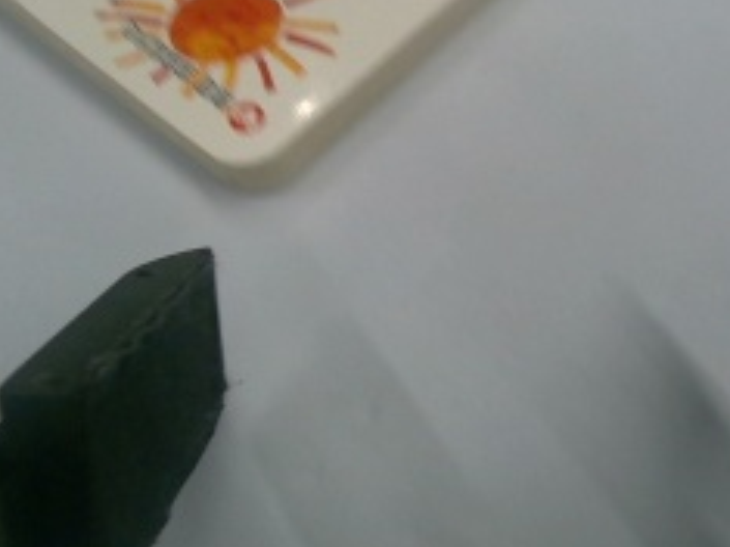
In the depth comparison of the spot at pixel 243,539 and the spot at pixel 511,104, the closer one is the spot at pixel 243,539.
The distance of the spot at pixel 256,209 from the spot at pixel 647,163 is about 3.8 in.
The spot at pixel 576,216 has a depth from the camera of 6.3 in.
